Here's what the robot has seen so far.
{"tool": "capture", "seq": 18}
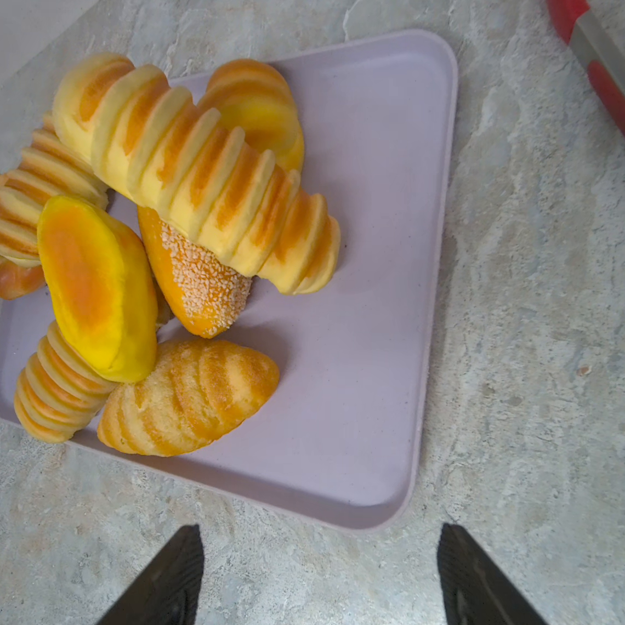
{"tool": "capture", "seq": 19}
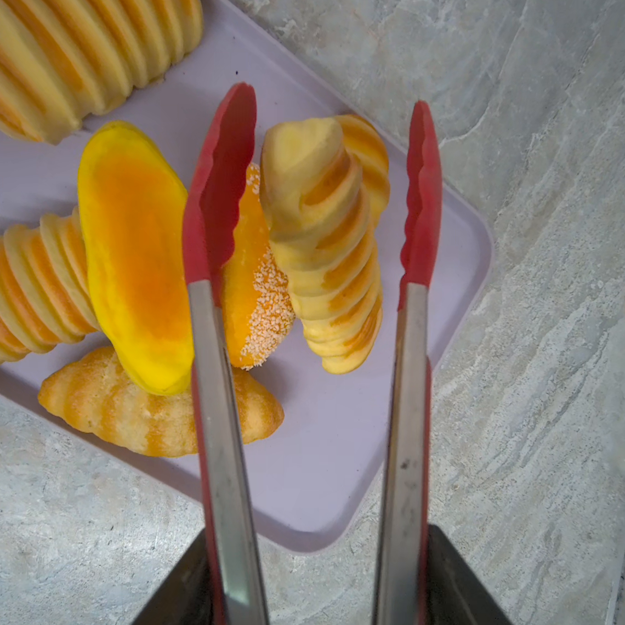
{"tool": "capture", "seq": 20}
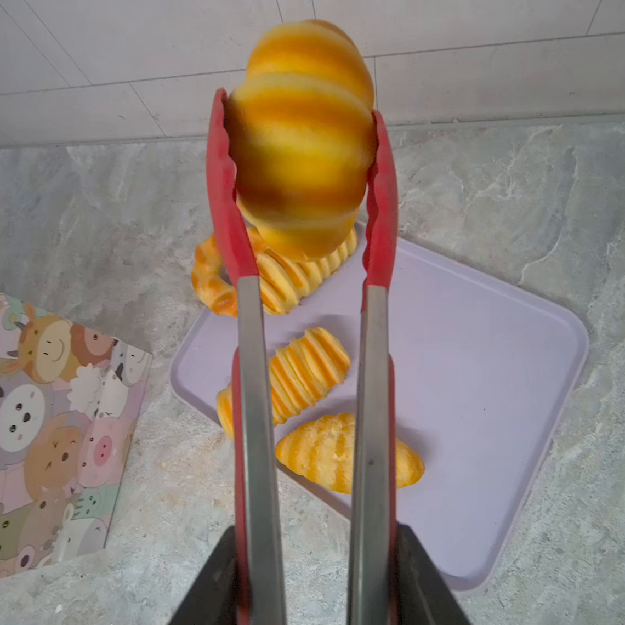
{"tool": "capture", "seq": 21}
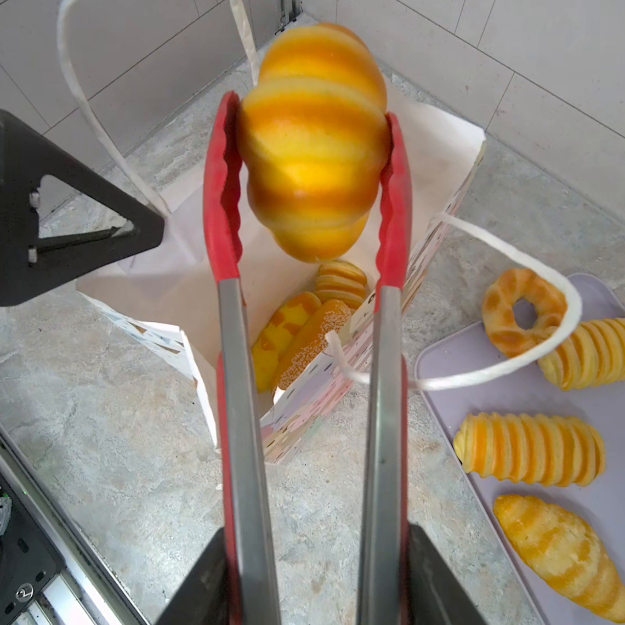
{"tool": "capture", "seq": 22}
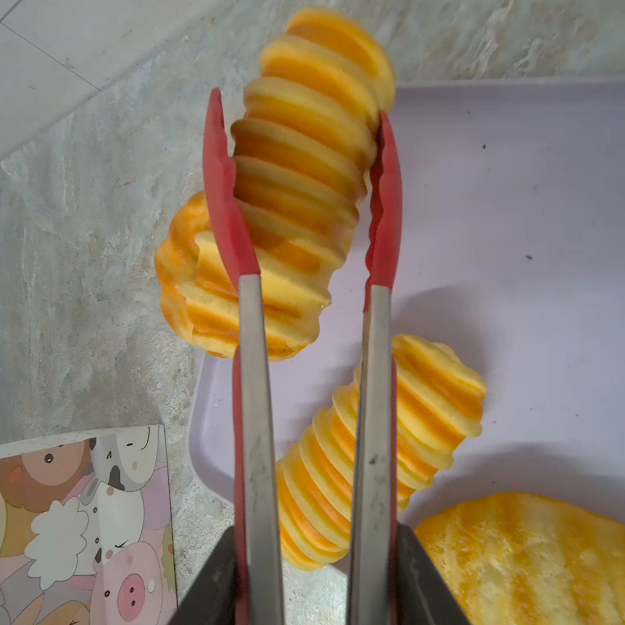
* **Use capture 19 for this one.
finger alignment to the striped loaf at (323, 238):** Right 0.5 cm / up 5.1 cm
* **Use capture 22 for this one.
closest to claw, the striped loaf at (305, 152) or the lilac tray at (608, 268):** The striped loaf
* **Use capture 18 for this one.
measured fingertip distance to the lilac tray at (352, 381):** 12.8 cm
